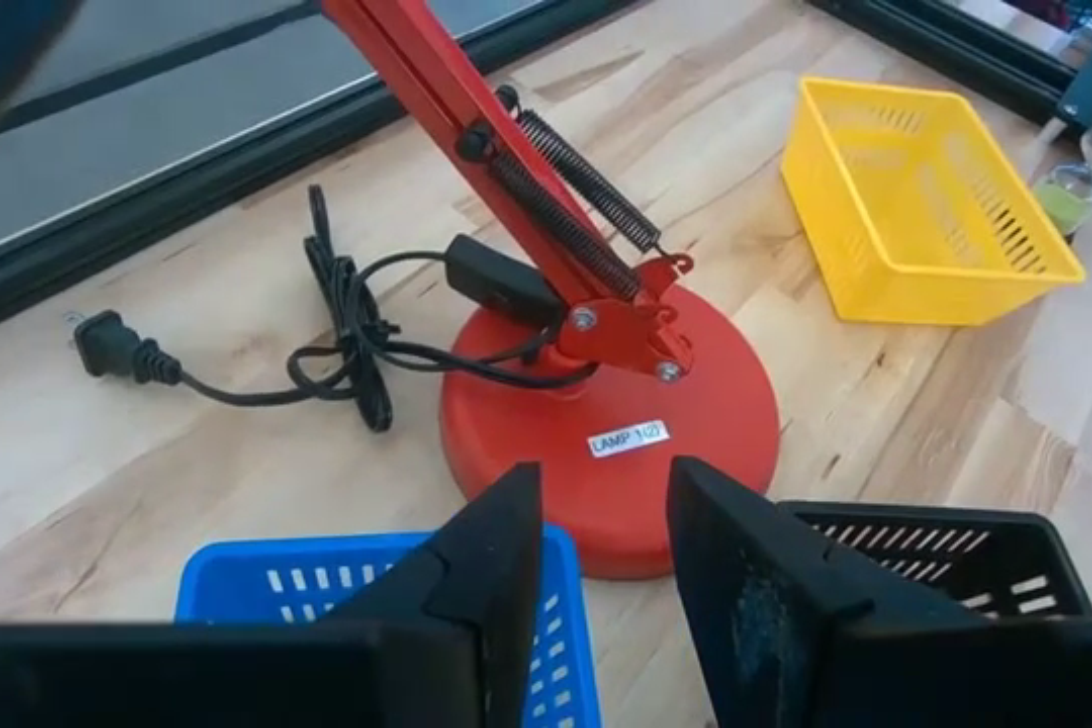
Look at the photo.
To hide the yellow tray at pixel (941, 249), which half of the photo should you cover, the left or right? -> right
Which way should the wrist camera pan, left or right, to bring the blue slatted plastic tray at pixel (253, 579) to the middle of the image? -> left
Relative to the blue slatted plastic tray at pixel (253, 579), is steering to the left a move toward or away from it? -> toward
If a hook dragged the yellow tray at pixel (941, 249) horizontally until it reached the nearer side edge of the picture, would it move left or right? -> right
